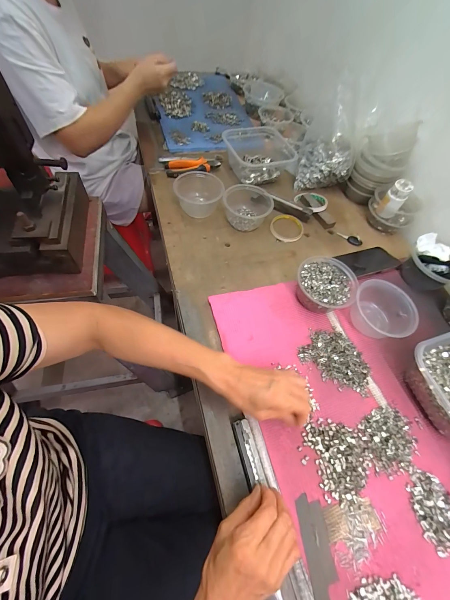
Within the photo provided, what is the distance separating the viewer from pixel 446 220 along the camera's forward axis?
22.89 inches

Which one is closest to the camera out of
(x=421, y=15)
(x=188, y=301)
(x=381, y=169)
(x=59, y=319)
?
(x=59, y=319)

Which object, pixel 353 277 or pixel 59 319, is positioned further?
pixel 353 277

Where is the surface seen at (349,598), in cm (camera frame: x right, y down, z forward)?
(14.8, 35.6, 30.2)

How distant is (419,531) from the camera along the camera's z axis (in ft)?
1.128

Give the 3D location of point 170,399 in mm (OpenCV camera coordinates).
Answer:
(-229, 413, 1056)

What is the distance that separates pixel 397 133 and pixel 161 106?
0.685m

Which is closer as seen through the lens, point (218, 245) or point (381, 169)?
point (218, 245)

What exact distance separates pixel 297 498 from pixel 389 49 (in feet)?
4.861

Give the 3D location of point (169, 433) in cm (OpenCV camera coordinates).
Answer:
(-11.5, 27.7, 52.4)

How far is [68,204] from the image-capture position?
0.522m

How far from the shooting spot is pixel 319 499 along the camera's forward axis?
35.0 cm

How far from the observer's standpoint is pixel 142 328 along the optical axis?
1.160ft

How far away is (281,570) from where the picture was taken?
0.263 metres

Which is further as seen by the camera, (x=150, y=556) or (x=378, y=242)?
(x=378, y=242)

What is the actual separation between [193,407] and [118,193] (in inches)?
34.06

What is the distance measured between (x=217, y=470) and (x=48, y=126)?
81.3 cm

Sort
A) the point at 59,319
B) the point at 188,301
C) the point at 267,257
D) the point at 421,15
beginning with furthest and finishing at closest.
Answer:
the point at 421,15 > the point at 267,257 > the point at 188,301 > the point at 59,319

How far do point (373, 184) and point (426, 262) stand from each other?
0.265 meters

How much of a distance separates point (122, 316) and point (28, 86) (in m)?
0.597

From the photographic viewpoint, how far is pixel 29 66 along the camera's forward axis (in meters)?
0.537

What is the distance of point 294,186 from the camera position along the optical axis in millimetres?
714

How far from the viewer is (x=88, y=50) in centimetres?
70.8
